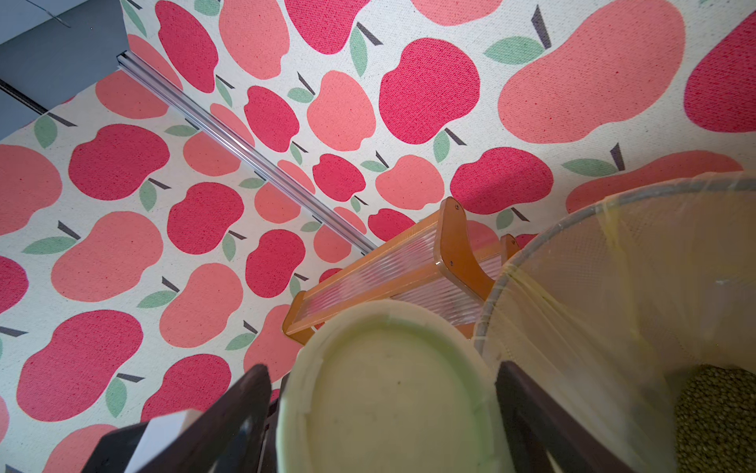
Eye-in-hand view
So is the bin at (573, 221) left of the fingers, or right of them?
Answer: Right
The bin at (573, 221) — depth?
Answer: 23.0 cm
